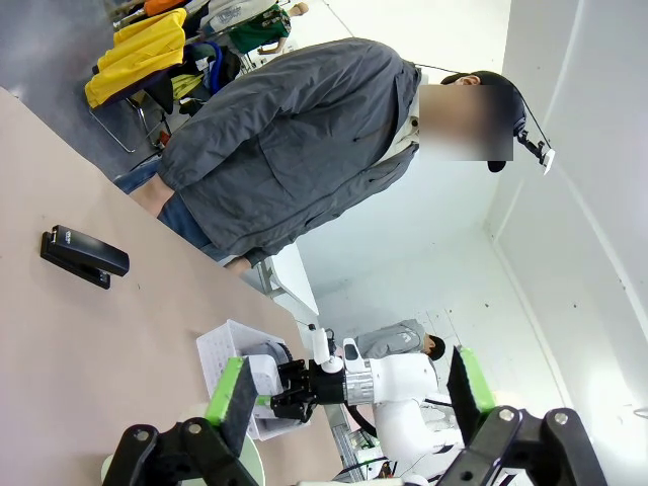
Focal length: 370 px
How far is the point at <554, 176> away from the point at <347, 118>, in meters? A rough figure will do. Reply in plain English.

Measured point to point, the point at <554, 176> and the point at <347, 118> are 2.02 m apart.

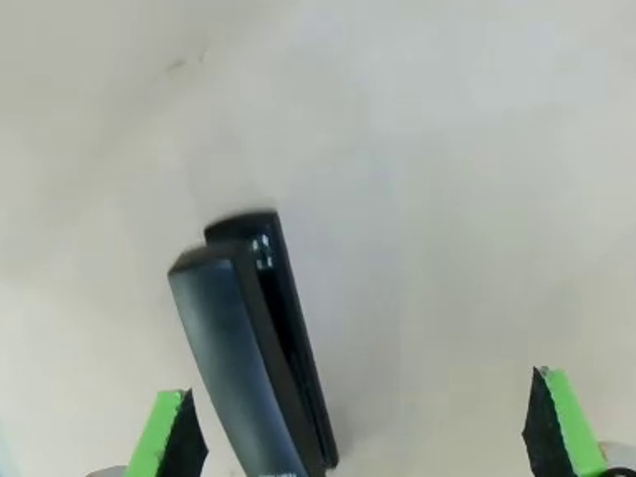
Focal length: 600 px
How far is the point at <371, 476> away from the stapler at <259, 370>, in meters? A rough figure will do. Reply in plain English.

Measured point to point, the point at <371, 476> and the stapler at <259, 370> are 0.09 m apart.

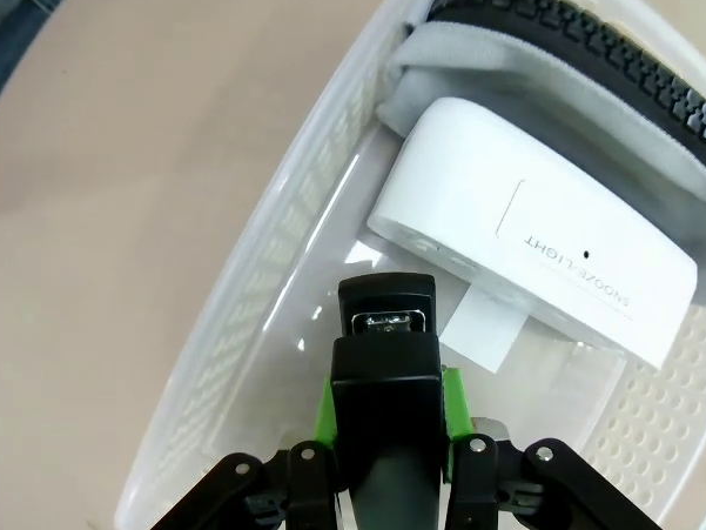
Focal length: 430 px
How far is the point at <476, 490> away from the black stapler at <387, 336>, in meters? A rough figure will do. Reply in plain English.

Measured point to point, the point at <476, 490> and the black stapler at <387, 336> are 0.05 m apart.

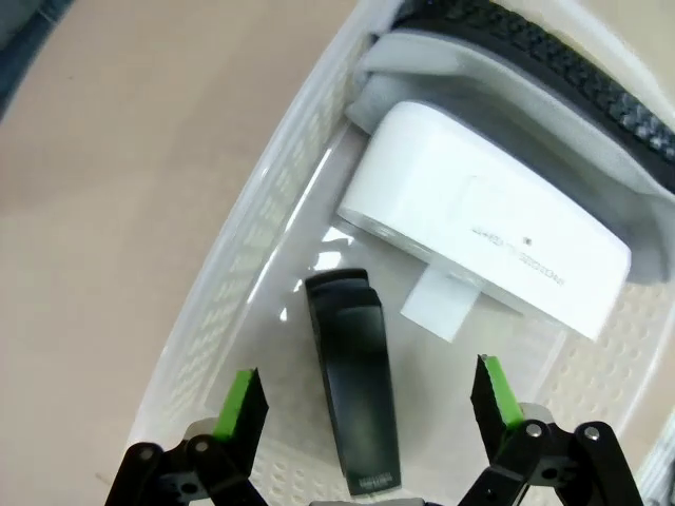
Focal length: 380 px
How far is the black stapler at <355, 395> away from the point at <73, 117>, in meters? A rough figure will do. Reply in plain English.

Measured point to point, the black stapler at <355, 395> and the point at <73, 117> are 0.23 m apart.

